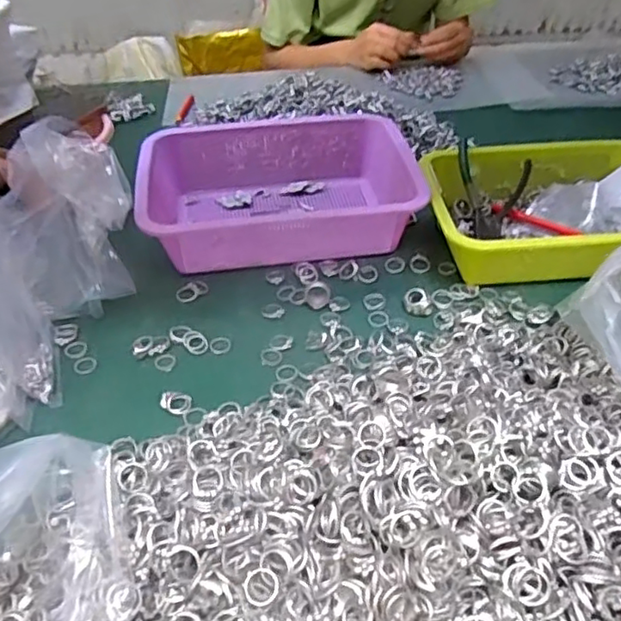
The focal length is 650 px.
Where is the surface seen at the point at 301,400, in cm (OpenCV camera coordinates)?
(-0.8, 7.5, 54.0)

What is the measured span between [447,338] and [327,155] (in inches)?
13.91

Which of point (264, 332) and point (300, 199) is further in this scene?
point (300, 199)

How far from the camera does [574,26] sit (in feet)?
6.673

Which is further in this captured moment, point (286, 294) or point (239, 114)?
point (239, 114)

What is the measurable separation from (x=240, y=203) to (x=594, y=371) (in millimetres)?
439

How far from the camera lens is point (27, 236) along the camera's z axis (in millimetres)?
684

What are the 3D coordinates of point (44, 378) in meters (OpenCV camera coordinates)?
(-0.231, 0.058, 0.559)

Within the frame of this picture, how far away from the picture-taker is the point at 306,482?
413 mm

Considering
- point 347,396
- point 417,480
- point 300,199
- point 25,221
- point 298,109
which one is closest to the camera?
point 417,480

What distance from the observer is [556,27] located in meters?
2.028

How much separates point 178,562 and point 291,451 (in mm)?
103

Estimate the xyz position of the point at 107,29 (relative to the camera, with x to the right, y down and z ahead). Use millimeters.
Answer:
(-576, -799, 1835)

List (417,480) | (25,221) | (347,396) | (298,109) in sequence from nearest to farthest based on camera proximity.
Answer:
(417,480) → (347,396) → (25,221) → (298,109)

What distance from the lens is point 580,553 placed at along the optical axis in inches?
15.08

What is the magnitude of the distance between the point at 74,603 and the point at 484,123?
0.832 meters

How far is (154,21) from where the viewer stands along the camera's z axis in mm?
1815

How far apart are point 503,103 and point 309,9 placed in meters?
0.430

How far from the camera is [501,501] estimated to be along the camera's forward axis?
15.97 inches

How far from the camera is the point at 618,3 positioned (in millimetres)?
2005

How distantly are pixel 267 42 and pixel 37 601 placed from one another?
3.542 ft

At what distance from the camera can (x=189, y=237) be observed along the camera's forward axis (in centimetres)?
66.7

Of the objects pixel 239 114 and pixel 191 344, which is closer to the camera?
pixel 191 344
